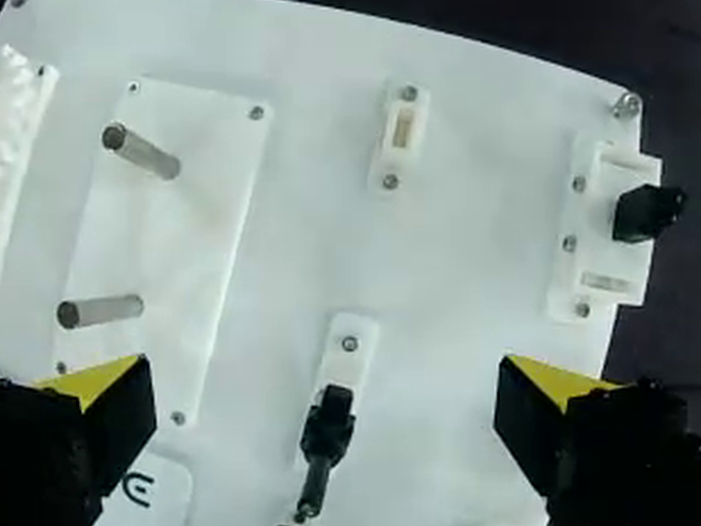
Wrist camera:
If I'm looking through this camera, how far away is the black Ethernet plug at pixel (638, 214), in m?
Roughly 0.122 m.
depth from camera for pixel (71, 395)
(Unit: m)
0.080 m, roughly.
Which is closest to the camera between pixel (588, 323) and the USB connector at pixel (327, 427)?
The USB connector at pixel (327, 427) is closer.
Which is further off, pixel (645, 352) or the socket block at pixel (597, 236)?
Pixel (645, 352), I'd say.
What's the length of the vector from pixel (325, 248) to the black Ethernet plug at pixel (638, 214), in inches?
~4.0 in
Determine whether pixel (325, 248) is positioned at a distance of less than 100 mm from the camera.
No
